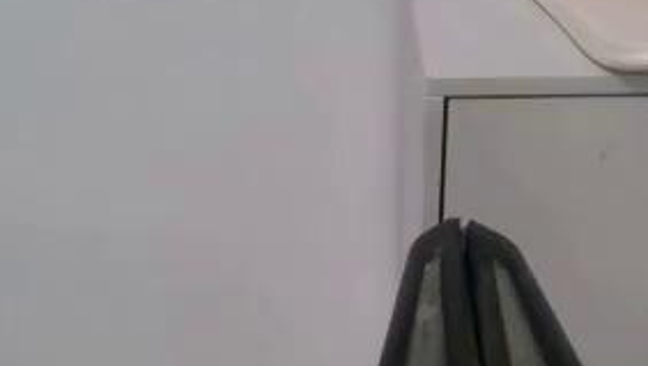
what is distance of the point at 28,222 to the camera -> approximately 0.820 m
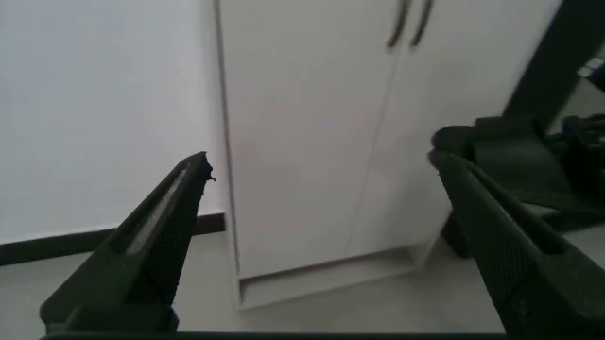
what is distance of the point at 10,250 to the camera -> approximately 0.758 m
